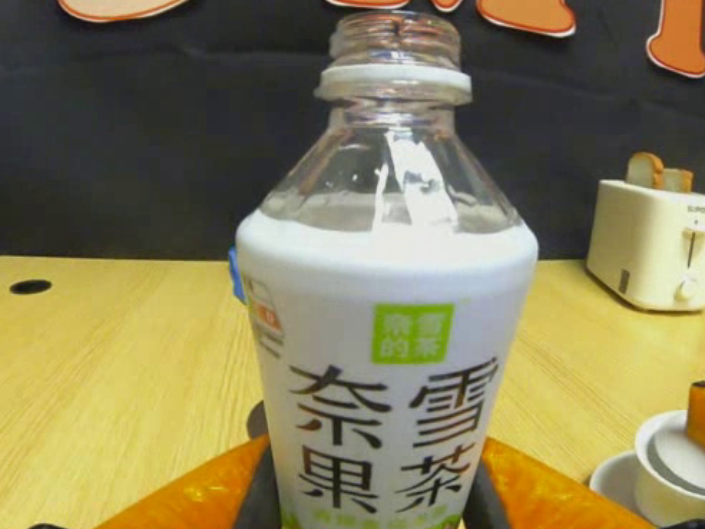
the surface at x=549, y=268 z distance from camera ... 61 cm
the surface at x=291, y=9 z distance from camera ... 46 cm
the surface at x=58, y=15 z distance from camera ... 42 cm
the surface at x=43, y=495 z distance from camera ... 16 cm
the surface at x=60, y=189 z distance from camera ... 52 cm
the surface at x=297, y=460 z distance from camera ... 10 cm
